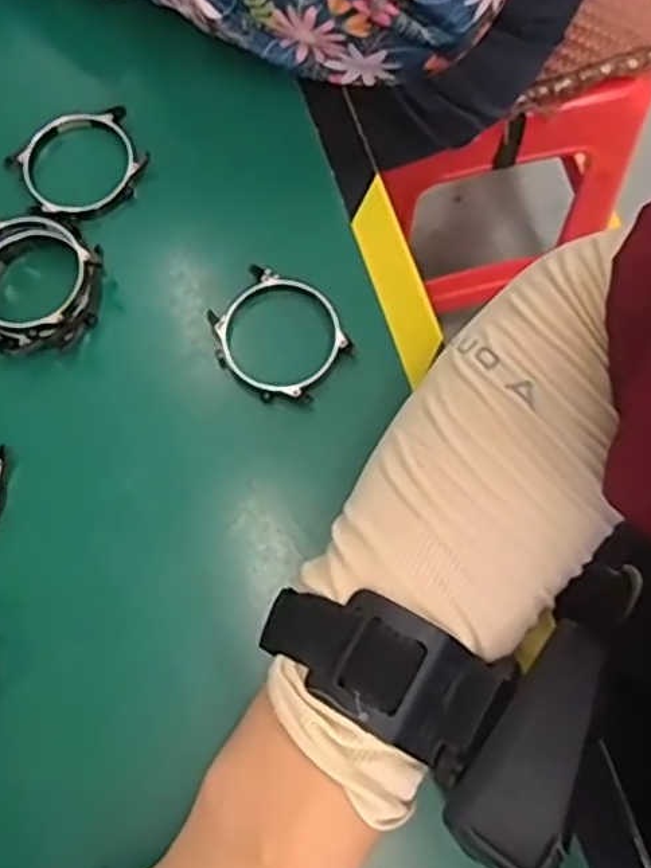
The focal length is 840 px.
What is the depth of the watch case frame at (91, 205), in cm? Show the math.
Edges: (29, 195), (131, 135)
True size: about 4.8 cm
Size in the image = sqrt((131 - 29)^2 + (195 - 135)^2) = 118 px
Depth = focal length * true size / size in the image = 840 * 4.8 / 118 = 34.2 cm
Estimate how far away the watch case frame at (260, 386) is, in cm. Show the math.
Edges: (209, 311), (307, 400)
True size: about 5.0 cm
Size in the image = sqrt((307 - 209)^2 + (400 - 311)^2) = 132 px
Depth = focal length * true size / size in the image = 840 * 5.0 / 132 = 31.8 cm
